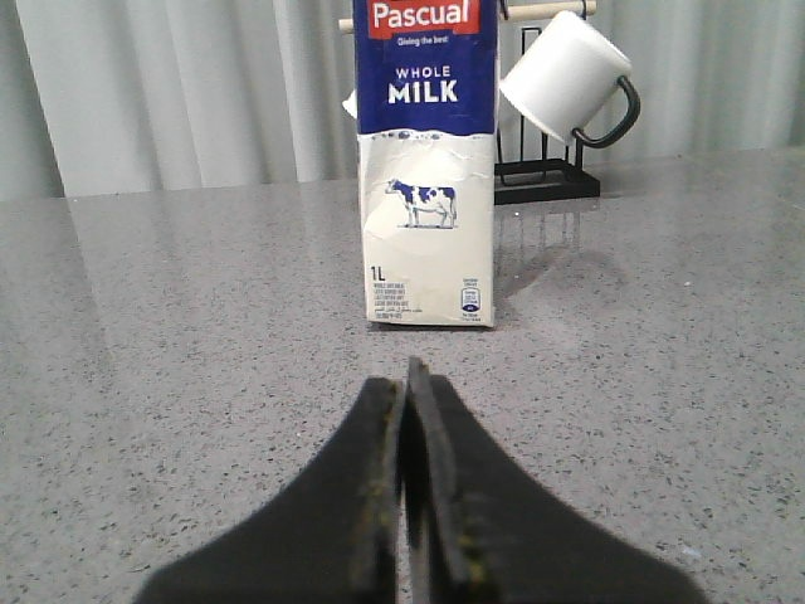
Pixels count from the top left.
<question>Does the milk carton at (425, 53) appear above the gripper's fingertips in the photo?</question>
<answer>Yes</answer>
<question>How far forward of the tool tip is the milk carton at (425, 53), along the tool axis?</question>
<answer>Approx. 23.0 centimeters</answer>
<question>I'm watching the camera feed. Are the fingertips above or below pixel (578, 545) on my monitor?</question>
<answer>Above</answer>
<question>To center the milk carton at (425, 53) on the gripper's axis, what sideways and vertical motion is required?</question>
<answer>Right: 1.5 centimeters and up: 6.7 centimeters</answer>
